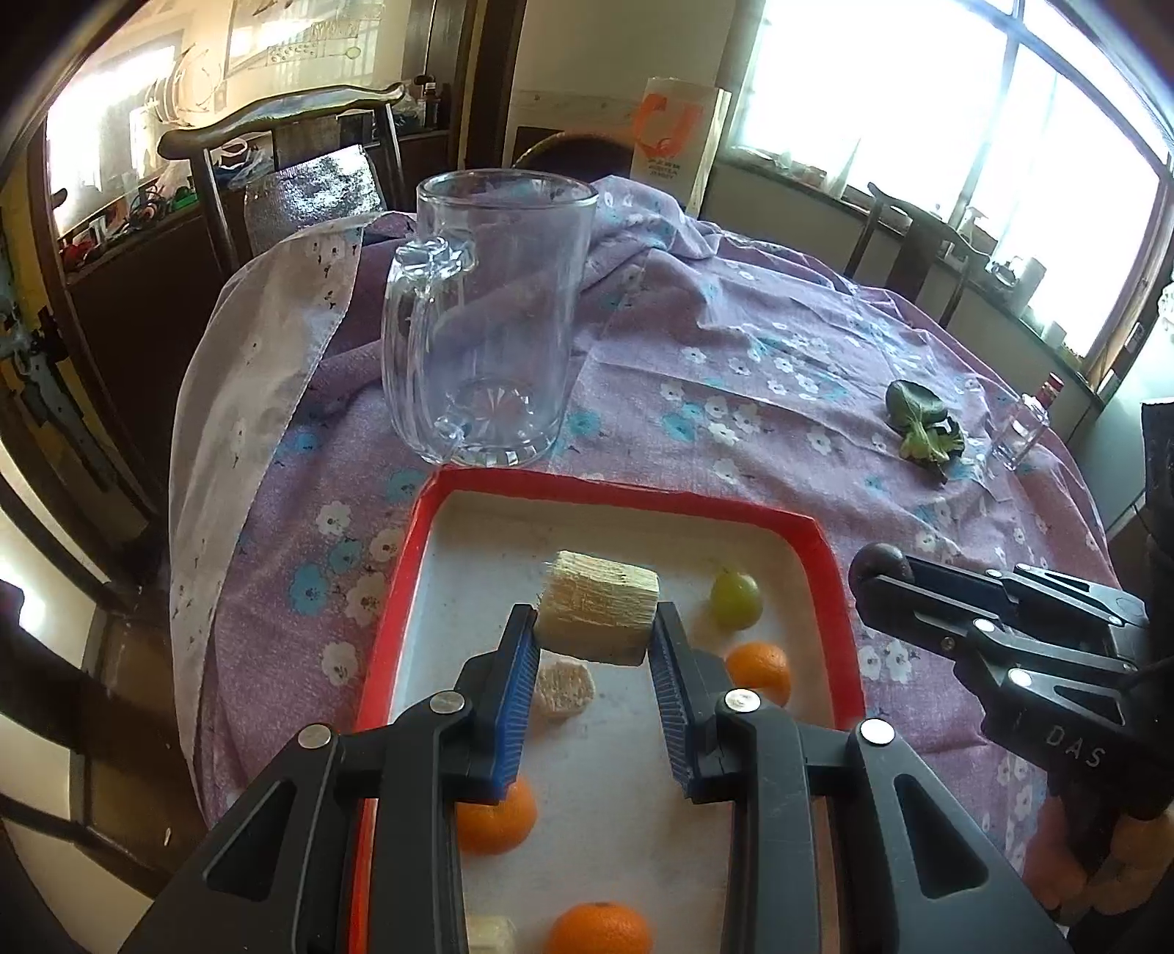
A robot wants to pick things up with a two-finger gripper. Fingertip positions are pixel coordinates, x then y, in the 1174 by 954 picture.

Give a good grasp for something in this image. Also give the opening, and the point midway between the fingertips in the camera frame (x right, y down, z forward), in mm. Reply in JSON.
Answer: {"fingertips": [[709, 572], [753, 646]], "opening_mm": 45, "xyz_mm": [67, 52, 212]}

